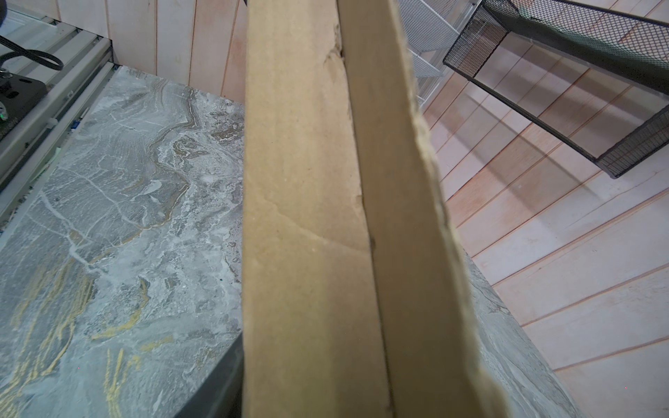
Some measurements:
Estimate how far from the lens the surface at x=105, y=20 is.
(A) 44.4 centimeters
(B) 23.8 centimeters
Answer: A
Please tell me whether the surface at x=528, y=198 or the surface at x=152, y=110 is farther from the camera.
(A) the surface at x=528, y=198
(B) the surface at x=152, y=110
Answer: A
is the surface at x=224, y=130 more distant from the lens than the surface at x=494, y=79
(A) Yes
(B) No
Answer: B
